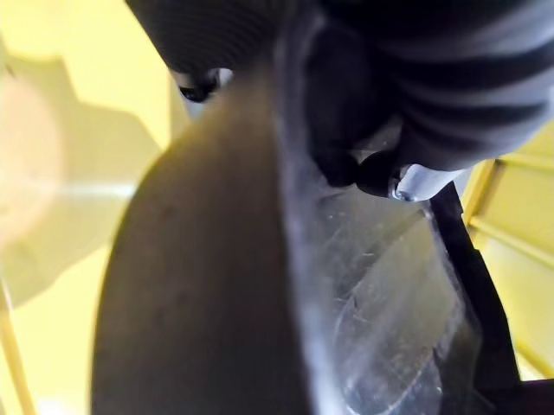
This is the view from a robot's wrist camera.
what depth is the surface at column 297, row 163 at
A. 9.5 in B. 5.1 in C. 2.8 in
C
The surface at column 186, row 223 is how far from the camera?
A. 2.3 in B. 1.3 in
A
How far into the scene is the surface at column 238, row 95, counting from the camera?
A. 2.5 in B. 1.2 in
A
How far does the surface at column 186, row 223 sit from the surface at column 297, row 163?
A. 1.2 in B. 2.0 in C. 0.5 in D. 0.8 in
A
Taking depth into account, what's the distance between the surface at column 238, row 95 and the surface at column 368, row 79?
A. 0.1 in B. 1.2 in C. 0.6 in D. 0.3 in
B
Tell me which of the surface at column 368, row 79 and the surface at column 457, row 349 sits nearer to the lens.
A. the surface at column 457, row 349 B. the surface at column 368, row 79
B
distance camera the surface at column 235, row 100
A. 2.5 in B. 4.5 in
A
What depth does the camera see the surface at column 106, row 310 at?
A. 1.4 in B. 0.8 in C. 2.4 in
C
